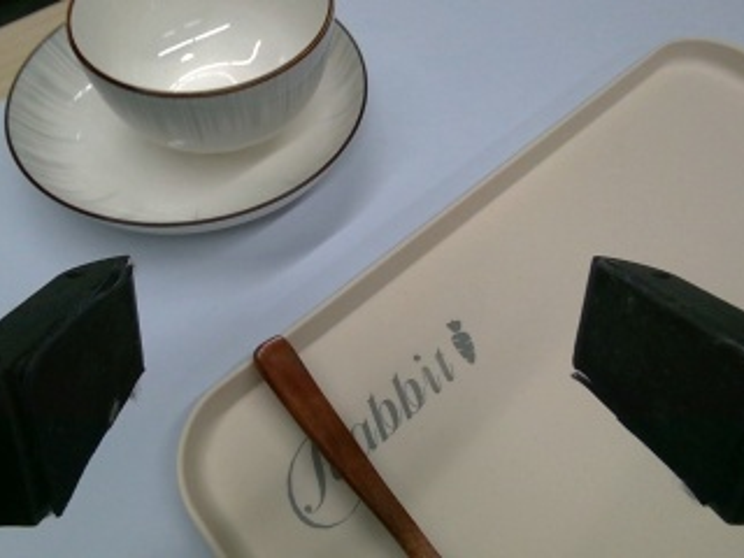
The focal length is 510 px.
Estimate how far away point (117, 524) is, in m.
0.184
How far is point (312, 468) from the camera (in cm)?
19.1
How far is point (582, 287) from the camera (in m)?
0.228
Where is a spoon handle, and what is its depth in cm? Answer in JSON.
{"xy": [280, 366], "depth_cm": 20.1}
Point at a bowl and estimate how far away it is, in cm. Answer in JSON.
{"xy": [205, 66], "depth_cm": 26.2}
